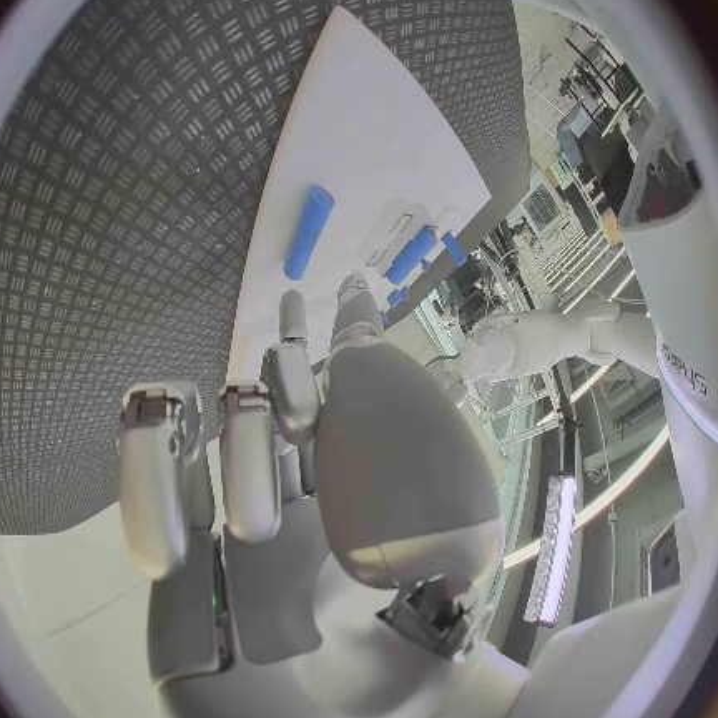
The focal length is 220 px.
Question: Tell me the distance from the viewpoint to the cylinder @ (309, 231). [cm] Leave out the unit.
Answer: 11.1

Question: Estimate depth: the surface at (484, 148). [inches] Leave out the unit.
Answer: 7.1

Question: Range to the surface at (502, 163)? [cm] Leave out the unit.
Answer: 23.7

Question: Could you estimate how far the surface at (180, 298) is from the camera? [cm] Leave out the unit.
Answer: 10.2

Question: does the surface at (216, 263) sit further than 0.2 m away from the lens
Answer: No

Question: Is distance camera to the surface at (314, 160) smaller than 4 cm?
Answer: No

